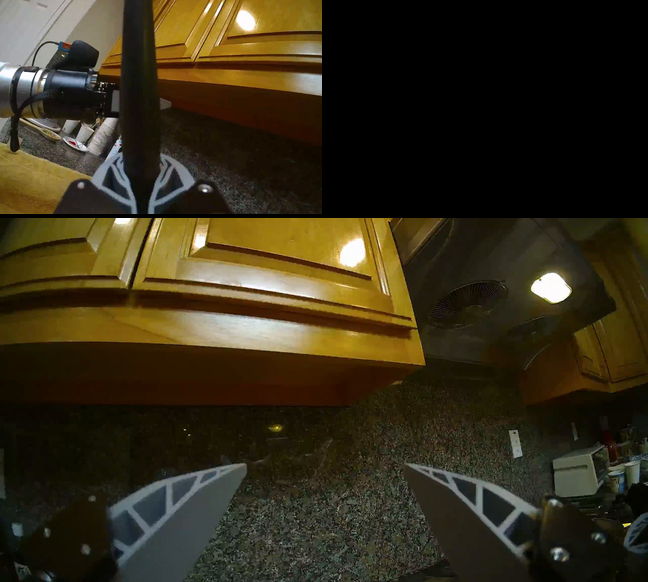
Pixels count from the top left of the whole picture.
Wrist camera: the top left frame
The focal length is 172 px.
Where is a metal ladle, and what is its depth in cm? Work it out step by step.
Location: (138, 77)
Endpoints: (120, 99), (159, 97)
Size in pixels = √((159 − 120)² + (99 − 97)²) = 39 px
Physical size ≈ 1.9 cm
Depth = focal length × physical size / size in pixels = 172 × 1.9 / 39 = 8.4 cm
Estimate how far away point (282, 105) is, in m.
0.34
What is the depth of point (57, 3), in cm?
120.3
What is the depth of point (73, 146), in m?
0.89
